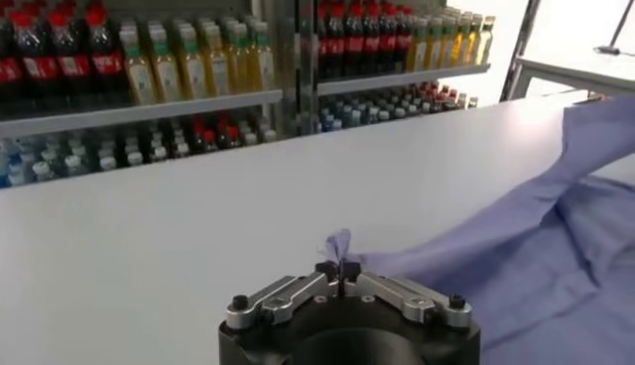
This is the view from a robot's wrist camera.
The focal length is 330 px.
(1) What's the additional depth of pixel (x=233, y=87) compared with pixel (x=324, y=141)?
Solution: 44.3 cm.
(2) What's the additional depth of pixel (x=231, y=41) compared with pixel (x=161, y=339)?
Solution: 70.6 cm.
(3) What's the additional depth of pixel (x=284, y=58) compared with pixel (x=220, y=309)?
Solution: 72.5 cm.
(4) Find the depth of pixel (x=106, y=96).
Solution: The camera is 88.5 cm from pixel (x=106, y=96).
